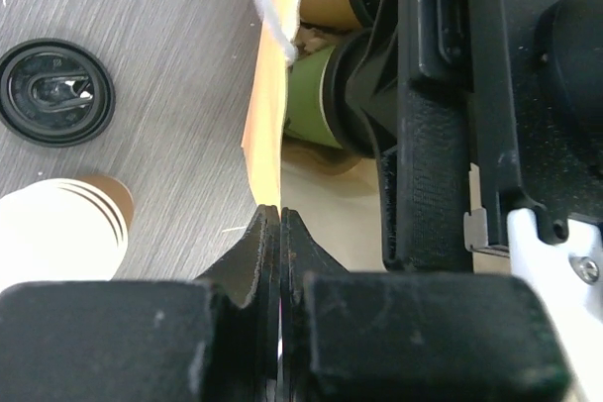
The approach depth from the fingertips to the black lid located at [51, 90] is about 16.2 cm.
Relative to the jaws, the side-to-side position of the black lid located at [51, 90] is 18.2 cm left.
